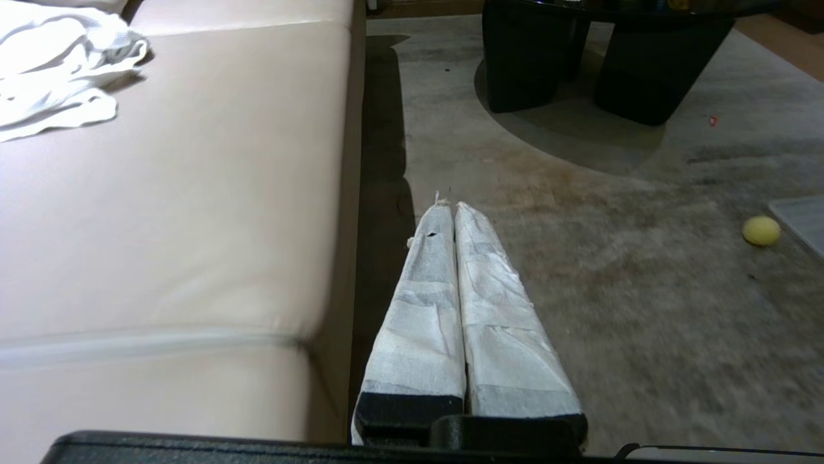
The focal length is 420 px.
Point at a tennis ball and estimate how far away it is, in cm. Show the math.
Position in the image: (761, 229)
Opposite edges: (761, 215), (761, 247)
Apparent span = 247 − 215 = 32 px
Physical span ≈ 7.2 cm
Distance = focal length × physical span / apparent span = 420 × 7.2 / 32 = 94.5 cm
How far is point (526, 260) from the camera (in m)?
0.95
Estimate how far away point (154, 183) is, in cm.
49.8
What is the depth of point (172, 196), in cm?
48.2
